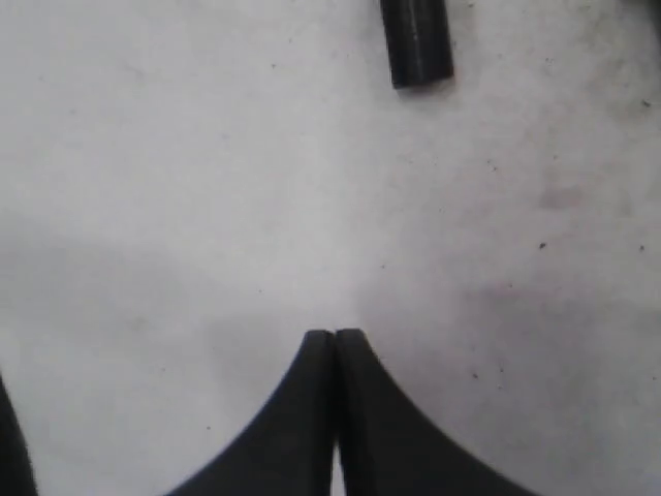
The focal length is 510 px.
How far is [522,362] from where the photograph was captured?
17.0 centimetres

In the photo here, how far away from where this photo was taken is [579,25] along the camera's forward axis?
0.142 meters

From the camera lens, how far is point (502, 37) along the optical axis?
0.146 metres

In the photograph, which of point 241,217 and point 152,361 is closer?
point 241,217

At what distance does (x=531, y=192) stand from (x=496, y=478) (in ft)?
0.359

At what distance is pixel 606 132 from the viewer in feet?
0.484

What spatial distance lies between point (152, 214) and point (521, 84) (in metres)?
0.128

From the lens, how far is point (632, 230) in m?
0.153

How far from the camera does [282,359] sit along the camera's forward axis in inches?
7.29

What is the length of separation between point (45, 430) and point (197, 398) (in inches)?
2.83

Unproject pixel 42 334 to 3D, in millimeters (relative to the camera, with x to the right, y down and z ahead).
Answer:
(-113, 42, 201)

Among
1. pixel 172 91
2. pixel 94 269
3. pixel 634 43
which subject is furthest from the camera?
pixel 94 269

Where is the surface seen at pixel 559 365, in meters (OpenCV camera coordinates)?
(0.075, 0.046, 0.168)

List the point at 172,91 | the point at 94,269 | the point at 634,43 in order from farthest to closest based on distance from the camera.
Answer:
the point at 94,269, the point at 172,91, the point at 634,43

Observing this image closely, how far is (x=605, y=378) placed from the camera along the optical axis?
0.545 feet

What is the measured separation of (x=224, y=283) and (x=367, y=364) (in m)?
0.096

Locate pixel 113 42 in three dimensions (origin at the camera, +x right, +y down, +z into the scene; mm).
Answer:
(-71, -60, 167)

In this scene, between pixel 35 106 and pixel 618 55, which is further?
pixel 35 106

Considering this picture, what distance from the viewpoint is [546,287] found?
6.38 inches

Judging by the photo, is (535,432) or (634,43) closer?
(634,43)

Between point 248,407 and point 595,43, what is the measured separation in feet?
0.547

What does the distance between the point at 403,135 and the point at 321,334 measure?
0.240 ft

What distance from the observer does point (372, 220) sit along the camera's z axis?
16.6cm
